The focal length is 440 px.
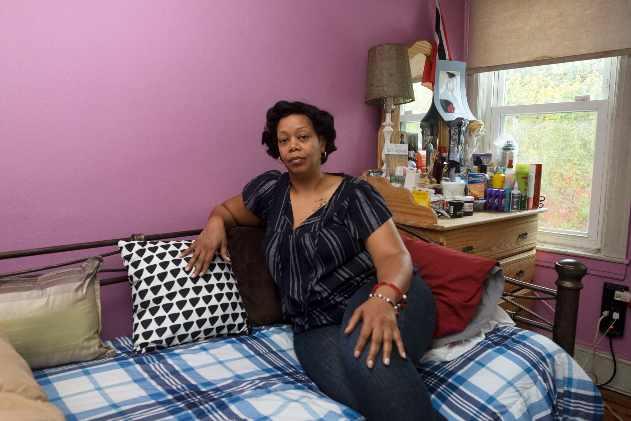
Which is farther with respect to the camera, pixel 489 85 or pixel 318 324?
pixel 489 85

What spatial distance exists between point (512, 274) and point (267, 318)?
148cm

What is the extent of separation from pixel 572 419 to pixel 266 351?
3.12 feet

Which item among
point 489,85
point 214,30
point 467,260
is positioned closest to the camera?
point 467,260

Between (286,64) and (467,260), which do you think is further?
(286,64)

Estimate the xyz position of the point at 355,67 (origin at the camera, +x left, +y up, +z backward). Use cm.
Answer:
(-21, 75, -231)

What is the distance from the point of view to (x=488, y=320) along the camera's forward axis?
145 cm

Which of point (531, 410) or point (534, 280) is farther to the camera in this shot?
point (534, 280)

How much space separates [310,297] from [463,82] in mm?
1971

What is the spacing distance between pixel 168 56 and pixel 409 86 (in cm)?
118

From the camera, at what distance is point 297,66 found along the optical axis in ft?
6.76

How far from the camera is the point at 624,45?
224 centimetres

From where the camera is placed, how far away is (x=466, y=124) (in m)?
2.64

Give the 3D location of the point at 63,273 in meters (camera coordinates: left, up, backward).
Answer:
(0.77, -0.19, -1.32)

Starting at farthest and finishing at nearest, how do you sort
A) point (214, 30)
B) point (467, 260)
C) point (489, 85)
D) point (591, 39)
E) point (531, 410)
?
point (489, 85) → point (591, 39) → point (214, 30) → point (467, 260) → point (531, 410)

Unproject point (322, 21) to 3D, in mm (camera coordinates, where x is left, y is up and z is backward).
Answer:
(-34, 917, -2136)

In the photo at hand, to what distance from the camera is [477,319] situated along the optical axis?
4.63 feet

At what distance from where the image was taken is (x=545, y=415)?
1.26 meters

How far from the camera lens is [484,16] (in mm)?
2762

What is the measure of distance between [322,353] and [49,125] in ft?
3.76

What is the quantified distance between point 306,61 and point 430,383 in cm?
152

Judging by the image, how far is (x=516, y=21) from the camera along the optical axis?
8.54 feet

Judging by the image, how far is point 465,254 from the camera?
4.87ft
